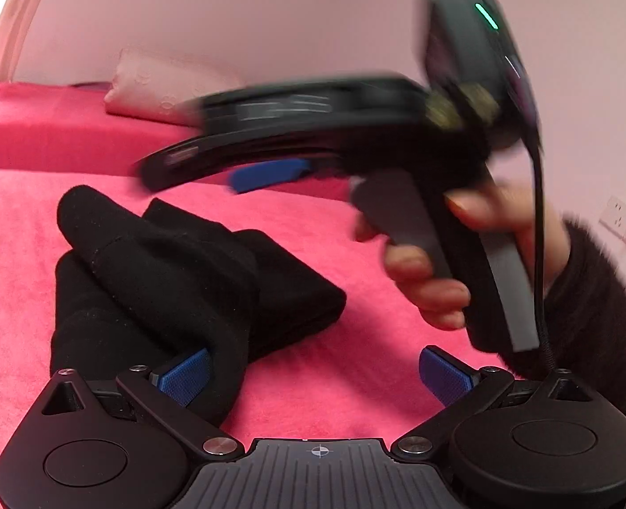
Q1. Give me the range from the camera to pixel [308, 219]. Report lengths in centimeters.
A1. approx. 54.3 centimeters

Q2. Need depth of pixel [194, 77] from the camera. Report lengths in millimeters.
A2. approx. 863 millimeters

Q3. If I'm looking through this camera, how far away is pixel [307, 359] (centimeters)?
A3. approx. 26.8 centimeters

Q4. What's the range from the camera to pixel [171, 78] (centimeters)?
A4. approx. 80.6 centimeters

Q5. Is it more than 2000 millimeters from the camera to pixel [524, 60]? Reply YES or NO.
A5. NO

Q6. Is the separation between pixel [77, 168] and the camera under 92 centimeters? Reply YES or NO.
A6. YES

